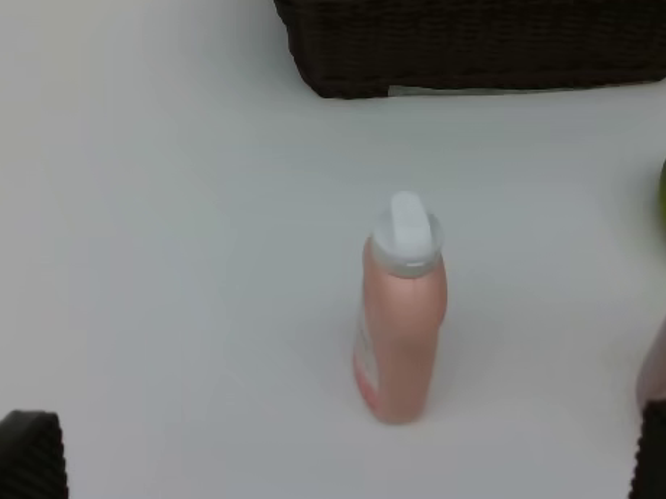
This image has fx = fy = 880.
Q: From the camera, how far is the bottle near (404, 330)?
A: Approximately 34.5 cm.
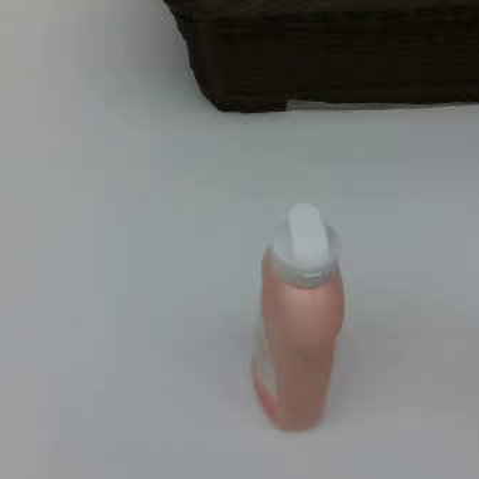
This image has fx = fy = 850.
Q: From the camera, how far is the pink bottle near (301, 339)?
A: Approximately 34.4 cm.
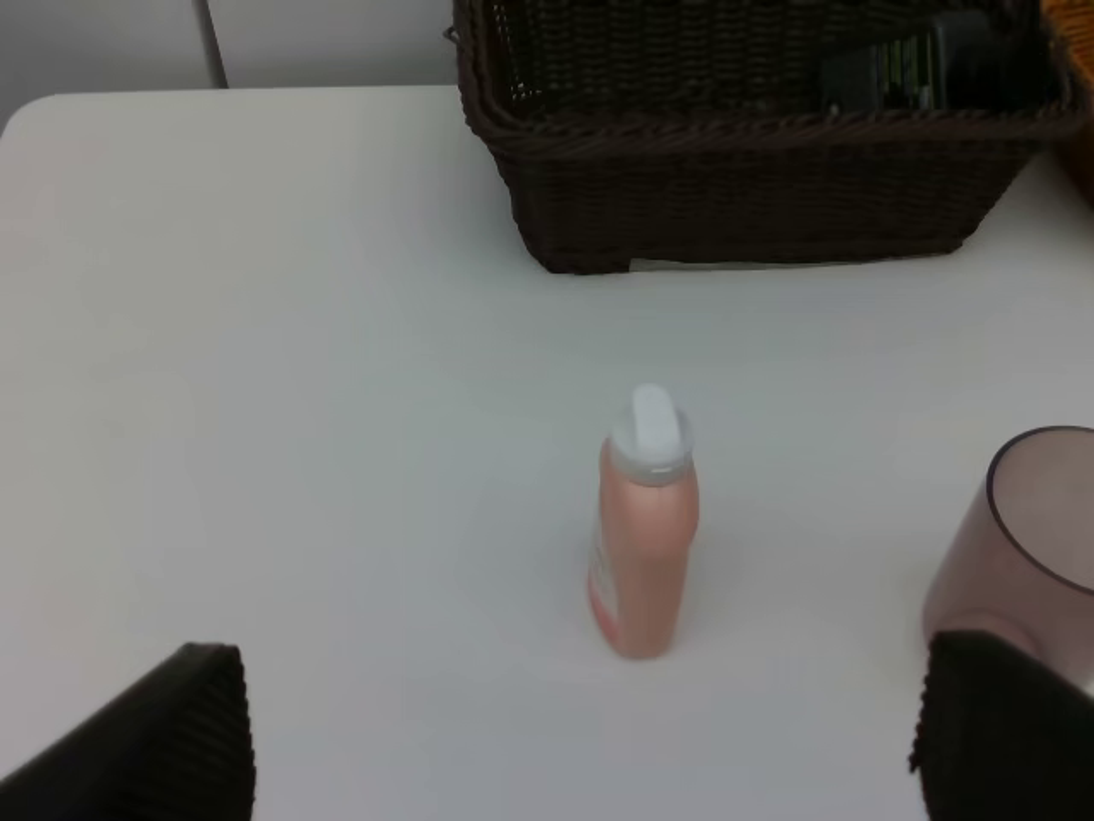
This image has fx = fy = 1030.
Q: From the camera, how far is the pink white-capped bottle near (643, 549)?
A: Approximately 34.6 cm.
